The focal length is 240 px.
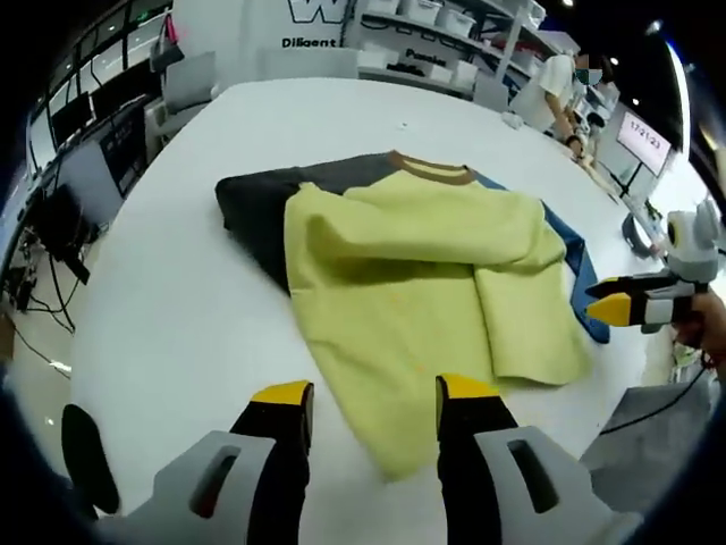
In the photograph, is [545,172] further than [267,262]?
Yes

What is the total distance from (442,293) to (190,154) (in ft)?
1.34

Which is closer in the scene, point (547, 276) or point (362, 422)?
point (362, 422)

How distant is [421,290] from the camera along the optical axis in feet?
0.61

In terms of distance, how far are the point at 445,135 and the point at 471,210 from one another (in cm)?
28.0

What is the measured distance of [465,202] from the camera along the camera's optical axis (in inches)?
10.70

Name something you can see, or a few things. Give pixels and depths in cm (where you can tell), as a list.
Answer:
- white table (170, 284): 15.4 cm
- brown collar (431, 170): 30.5 cm
- blue sleeve (573, 256): 27.1 cm
- dark grey sleeve (255, 204): 17.0 cm
- standing person (556, 91)

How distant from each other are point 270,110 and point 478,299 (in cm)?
52.5

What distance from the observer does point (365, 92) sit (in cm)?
58.7

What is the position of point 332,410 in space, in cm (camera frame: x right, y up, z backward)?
(-2.2, -8.5, -13.0)

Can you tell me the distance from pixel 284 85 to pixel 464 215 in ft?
2.46

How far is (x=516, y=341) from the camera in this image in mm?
172

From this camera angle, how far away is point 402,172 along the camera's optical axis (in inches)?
11.38

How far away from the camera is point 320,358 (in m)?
0.15

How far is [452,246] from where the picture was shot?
0.19 m

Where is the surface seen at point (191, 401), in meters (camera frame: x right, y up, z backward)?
(-0.118, -0.086, -0.110)

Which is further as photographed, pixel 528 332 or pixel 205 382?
pixel 528 332

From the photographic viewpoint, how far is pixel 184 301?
0.490ft
